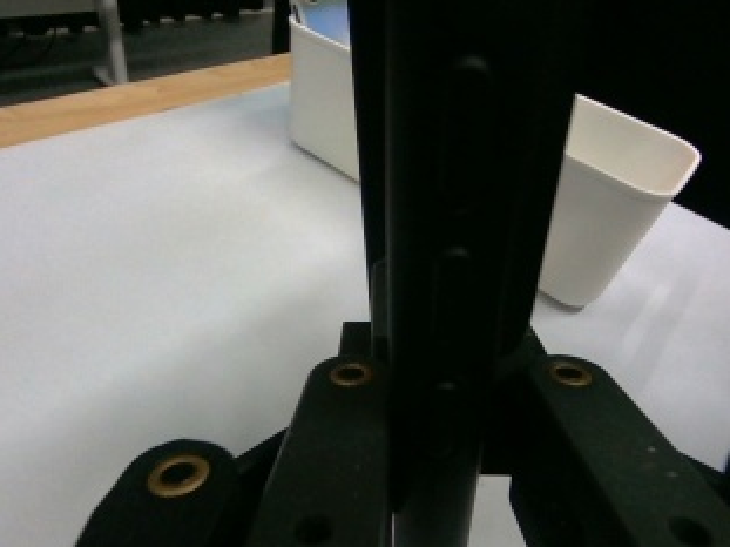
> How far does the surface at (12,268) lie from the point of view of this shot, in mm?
I'd estimate 269 millimeters.
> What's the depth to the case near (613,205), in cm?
The depth is 26.4 centimeters.
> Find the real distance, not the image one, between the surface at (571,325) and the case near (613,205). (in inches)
Looks like 3.2 inches.
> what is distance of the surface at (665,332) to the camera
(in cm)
I'd estimate 32.1 centimeters.
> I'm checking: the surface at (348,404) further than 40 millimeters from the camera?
Yes
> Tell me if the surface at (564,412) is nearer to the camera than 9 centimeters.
Yes
